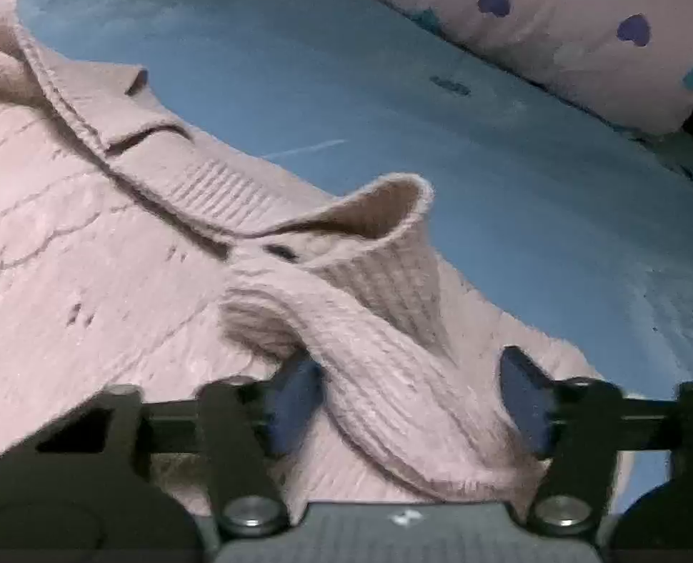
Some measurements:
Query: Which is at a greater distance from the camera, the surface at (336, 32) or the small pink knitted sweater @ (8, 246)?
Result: the surface at (336, 32)
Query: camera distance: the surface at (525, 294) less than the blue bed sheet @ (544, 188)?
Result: yes
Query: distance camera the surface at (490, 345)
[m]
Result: ~0.235 metres
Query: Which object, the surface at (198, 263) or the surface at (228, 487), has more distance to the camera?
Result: the surface at (198, 263)
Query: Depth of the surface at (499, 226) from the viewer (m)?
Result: ~0.339 metres
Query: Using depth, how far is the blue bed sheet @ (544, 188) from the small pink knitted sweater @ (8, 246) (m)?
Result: ~0.385 metres
